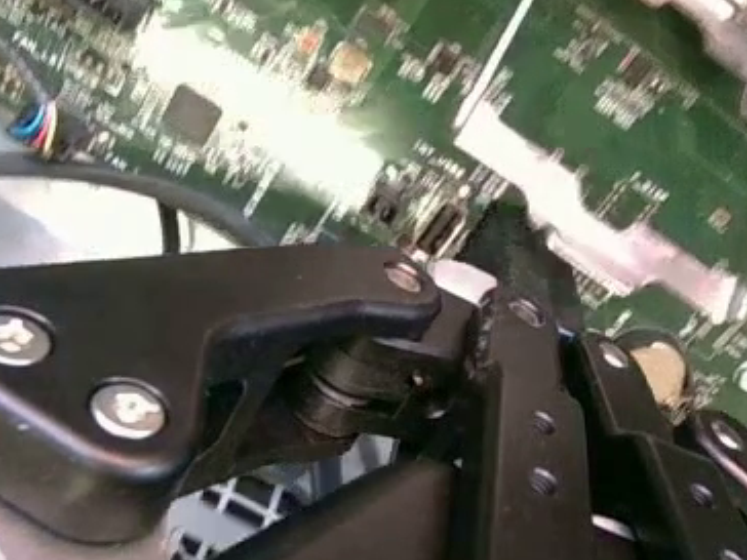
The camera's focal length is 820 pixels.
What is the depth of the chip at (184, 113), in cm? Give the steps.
Physical size ~ 1.1 cm
Endpoints: (169, 104), (213, 130)
Size in the image = sqrt((213 - 169)**2 + (130 - 104)**2) = 51 px
Distance from the camera = focal length * physical size / size in the image = 820 * 1.1 / 51 = 17.7 cm
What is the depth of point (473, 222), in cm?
18.9
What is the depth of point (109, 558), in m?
0.067
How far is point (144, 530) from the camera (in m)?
0.069
